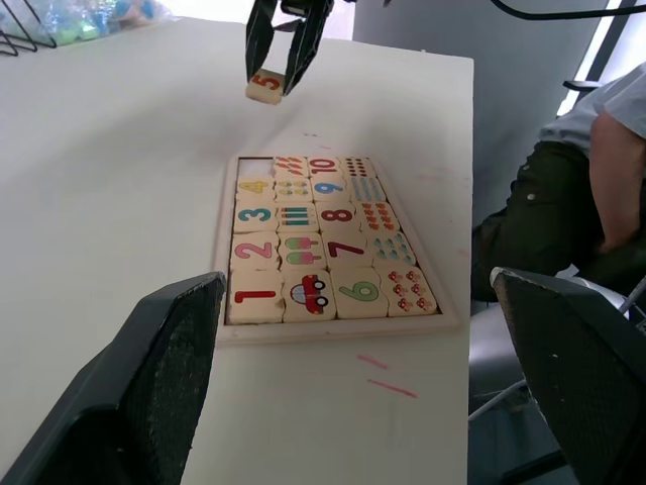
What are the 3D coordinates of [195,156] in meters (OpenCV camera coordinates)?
(-0.108, -0.072, 0.333)

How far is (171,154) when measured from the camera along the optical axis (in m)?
0.33

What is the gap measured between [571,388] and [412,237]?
198 millimetres

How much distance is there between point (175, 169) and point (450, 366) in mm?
247

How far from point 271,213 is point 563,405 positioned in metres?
0.22

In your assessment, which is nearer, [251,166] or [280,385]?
[280,385]

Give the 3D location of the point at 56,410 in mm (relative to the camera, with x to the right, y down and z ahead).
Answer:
(-37, 24, 55)

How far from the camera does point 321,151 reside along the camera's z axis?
0.36m

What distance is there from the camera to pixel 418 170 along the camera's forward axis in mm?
353

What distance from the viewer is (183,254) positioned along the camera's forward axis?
0.767ft

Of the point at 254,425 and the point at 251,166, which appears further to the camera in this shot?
the point at 251,166

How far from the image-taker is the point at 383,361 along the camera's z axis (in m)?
0.19

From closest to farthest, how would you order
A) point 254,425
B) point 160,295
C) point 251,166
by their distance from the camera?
point 160,295 → point 254,425 → point 251,166

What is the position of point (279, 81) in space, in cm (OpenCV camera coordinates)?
(-3.5, -12.6, 31.0)

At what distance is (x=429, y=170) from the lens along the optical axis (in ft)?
1.17

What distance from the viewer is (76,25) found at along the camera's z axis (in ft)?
1.89

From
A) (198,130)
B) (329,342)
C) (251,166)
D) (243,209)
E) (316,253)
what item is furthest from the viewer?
(198,130)

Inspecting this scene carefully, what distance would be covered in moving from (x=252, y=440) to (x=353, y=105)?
0.40 m

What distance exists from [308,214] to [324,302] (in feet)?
0.28

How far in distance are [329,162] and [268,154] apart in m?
0.06

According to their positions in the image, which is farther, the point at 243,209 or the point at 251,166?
the point at 251,166

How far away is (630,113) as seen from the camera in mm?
709

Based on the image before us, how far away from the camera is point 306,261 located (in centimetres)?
23.4
